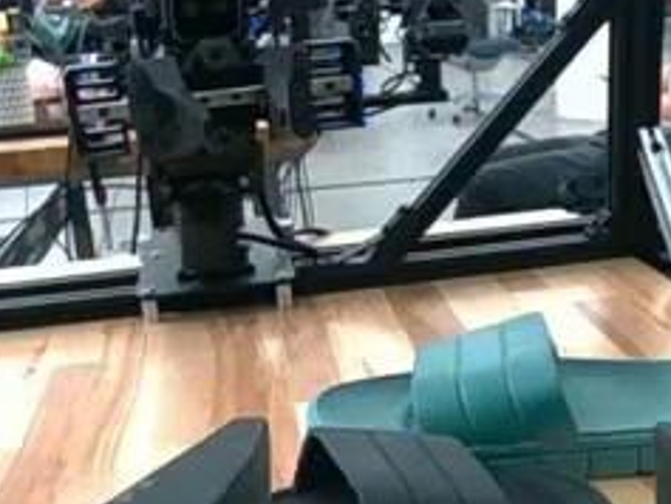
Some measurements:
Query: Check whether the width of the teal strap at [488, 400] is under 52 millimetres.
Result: Nope
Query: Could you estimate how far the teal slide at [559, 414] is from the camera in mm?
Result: 458 millimetres
